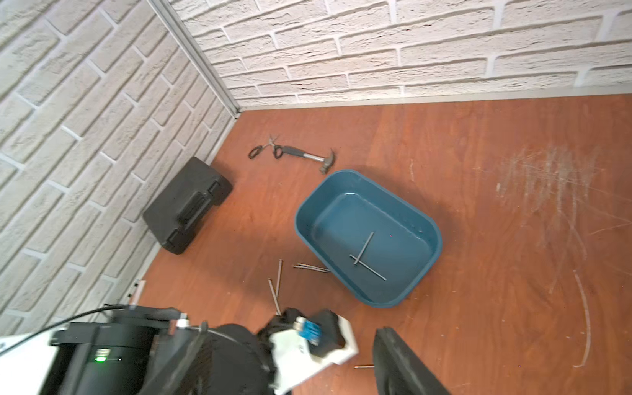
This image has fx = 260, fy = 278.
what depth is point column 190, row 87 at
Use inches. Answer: 32.7 inches
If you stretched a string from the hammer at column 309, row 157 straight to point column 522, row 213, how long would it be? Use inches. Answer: 16.9 inches
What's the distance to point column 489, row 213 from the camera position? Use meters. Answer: 0.459 meters
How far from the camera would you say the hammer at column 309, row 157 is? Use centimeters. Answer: 66.1 centimeters
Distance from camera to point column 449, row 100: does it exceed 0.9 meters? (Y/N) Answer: N
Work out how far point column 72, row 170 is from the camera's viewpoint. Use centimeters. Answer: 58.5 centimeters
